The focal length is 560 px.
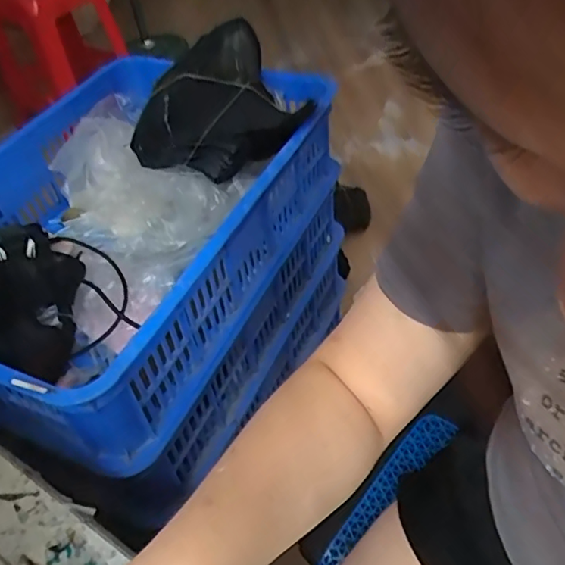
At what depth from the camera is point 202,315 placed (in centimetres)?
63.2

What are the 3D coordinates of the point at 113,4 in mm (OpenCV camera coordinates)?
(-539, -886, 1789)

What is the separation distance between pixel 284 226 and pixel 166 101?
8.85 inches

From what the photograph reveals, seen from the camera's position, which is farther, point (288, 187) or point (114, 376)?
point (288, 187)

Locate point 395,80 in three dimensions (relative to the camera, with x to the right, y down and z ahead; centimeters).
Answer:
(38.1, -68.0, 189.3)

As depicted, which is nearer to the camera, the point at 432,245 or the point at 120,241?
the point at 432,245

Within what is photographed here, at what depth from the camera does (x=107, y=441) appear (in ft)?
1.907

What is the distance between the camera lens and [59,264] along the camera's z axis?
0.714 m

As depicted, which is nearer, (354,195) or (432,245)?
(432,245)

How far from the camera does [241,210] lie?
626 mm

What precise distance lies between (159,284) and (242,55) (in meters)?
0.312

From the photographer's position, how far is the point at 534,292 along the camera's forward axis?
27.7cm

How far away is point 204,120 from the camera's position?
28.31 inches

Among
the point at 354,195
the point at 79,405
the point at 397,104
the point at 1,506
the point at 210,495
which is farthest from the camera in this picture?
the point at 397,104

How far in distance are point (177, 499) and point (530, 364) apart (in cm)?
53.8

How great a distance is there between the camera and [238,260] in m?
0.671

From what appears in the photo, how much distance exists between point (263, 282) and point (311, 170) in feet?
0.594

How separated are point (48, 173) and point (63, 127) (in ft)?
0.263

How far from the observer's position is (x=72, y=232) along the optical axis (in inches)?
31.87

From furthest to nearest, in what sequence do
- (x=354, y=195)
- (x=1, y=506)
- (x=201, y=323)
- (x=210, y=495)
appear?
(x=354, y=195) > (x=201, y=323) > (x=1, y=506) > (x=210, y=495)

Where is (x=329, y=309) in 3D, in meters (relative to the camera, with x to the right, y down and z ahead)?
(0.086, 0.050, 1.039)

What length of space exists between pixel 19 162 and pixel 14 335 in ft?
0.880

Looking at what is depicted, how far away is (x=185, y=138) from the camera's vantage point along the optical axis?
742 mm
